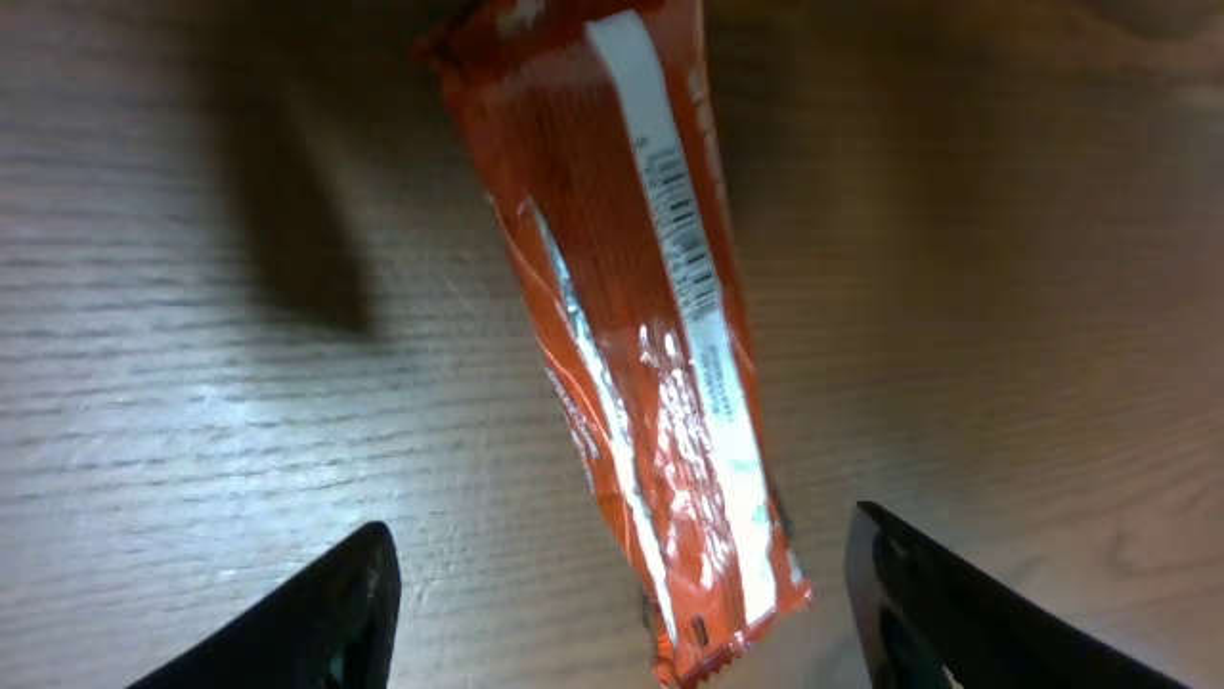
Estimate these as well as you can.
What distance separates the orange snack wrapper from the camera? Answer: about 3.9 in
